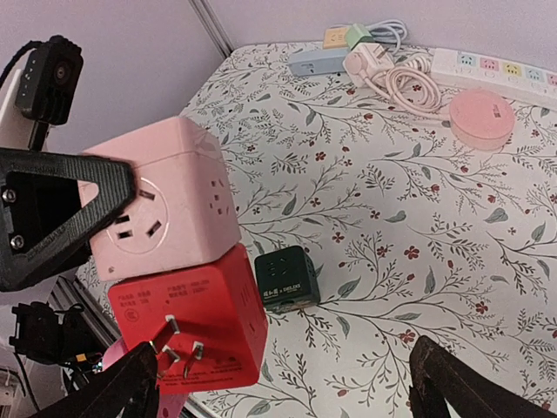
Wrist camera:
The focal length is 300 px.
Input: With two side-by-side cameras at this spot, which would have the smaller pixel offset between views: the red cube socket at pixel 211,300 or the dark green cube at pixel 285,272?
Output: the dark green cube
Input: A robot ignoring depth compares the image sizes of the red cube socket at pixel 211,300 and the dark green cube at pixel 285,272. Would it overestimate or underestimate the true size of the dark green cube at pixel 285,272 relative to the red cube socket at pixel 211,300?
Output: underestimate
